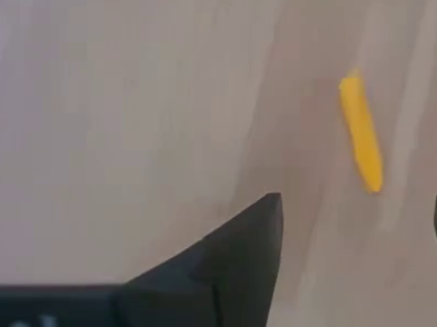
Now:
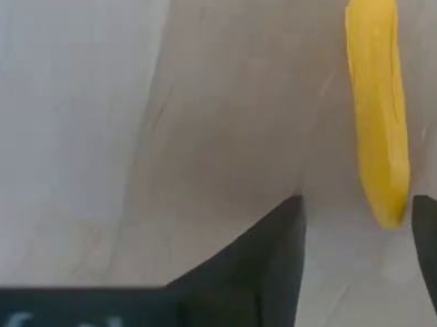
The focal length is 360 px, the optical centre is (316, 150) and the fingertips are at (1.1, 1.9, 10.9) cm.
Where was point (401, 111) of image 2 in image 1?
[372, 130]
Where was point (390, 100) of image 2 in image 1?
[366, 127]
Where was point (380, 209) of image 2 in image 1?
[369, 179]
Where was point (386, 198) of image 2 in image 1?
[370, 172]
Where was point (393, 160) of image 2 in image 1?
[372, 151]
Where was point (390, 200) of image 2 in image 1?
[373, 173]
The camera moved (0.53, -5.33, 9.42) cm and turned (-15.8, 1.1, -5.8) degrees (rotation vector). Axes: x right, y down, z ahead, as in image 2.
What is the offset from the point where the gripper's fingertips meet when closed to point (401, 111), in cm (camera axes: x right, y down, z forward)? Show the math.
Match in image 1: (372, 130)
Lens distortion: small
With the camera's turn undone = (372, 130) rotated by (15.8, -1.1, 5.8) degrees = (375, 32)
Shift in y = 32 - 111 = -79 px
Pixels from centre = 32 - 150 = -118 px
Depth = (focal length * move down - pixels from centre * move ahead) / shift = (360 * (-5.33) - (-118) * 9.42) / (-79) = (-1918.8 - (-1111.56)) / (-79) = -807.24 / (-79) = 10.2 cm
Right of the camera = (x - centre x) * depth / focal length = (401 - 316) * 10.2 / 360 = 2.4 cm
Down from the camera = (y - centre y) * depth / focal length = (111 - 150) * 10.2 / 360 = -1.1 cm
From the fingertips = (right, down, depth) - fingertips = (2.4, -1.1, 10.2) - (1.1, 1.9, 10.9) = (1.3, -3.0, -0.7) cm
Would the fingertips close on that exact spot? no
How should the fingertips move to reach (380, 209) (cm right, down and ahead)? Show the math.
Match in image 1: (369, 179)
Lens distortion: small
With the camera's turn undone = (369, 179) rotated by (15.8, -1.1, 5.8) degrees = (364, 84)
Shift in y = 84 - 209 = -125 px
Pixels from centre = 84 - 150 = -66 px
Depth = (focal length * move down - pixels from centre * move ahead) / shift = (360 * (-5.33) - (-66) * 9.42) / (-125) = (-1918.8 - (-621.72)) / (-125) = -1297.08 / (-125) = 10.4 cm
Right of the camera = (x - centre x) * depth / focal length = (380 - 316) * 10.4 / 360 = 1.8 cm
Down from the camera = (y - centre y) * depth / focal length = (209 - 150) * 10.4 / 360 = 1.7 cm
From the fingertips = (right, down, depth) - fingertips = (1.8, 1.7, 10.4) - (1.1, 1.9, 10.9) = (0.7, -0.2, -0.5) cm
Would the fingertips close on that exact spot? yes
